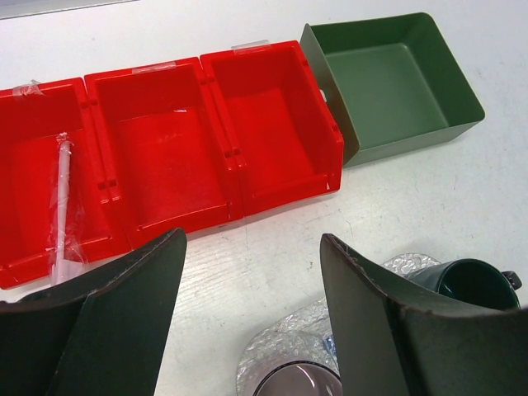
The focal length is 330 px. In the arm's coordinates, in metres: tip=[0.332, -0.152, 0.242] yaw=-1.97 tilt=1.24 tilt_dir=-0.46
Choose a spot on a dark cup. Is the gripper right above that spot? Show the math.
Dark cup: at (470, 280)
Spot straight below the gripper: (226, 286)
Offset right in the image ≈ 0.260 m
Offset up in the image ≈ 0.007 m
Image right, in the arm's axes = (cos(yaw), sin(yaw)) = (cos(-1.97), sin(-1.97)) = (-0.389, -0.921)
Image up, in the arm's axes = (-sin(yaw), cos(yaw)) = (0.921, -0.389)
Move = offset right × image right + offset up × image up = 0.260 × (-0.389, -0.921) + 0.007 × (0.921, -0.389) = (-0.095, -0.242) m
Target = tip + move = (0.332, -0.152) + (-0.095, -0.242) = (0.237, -0.394) m
Distance to move = √((-0.095)² + (-0.242)²) = 0.260 m
Lined up (within 0.02 m)? 0.260 ≥ 0.02, so no
